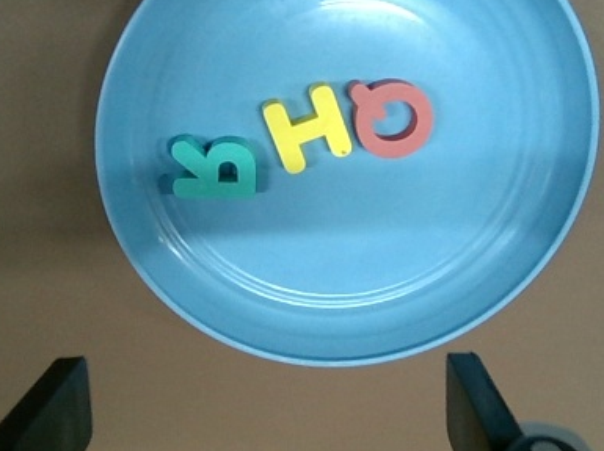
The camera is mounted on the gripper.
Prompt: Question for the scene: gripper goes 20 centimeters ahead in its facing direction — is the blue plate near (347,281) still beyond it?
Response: No.

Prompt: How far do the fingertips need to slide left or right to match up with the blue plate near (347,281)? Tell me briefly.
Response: 2.9 centimeters right, approximately.

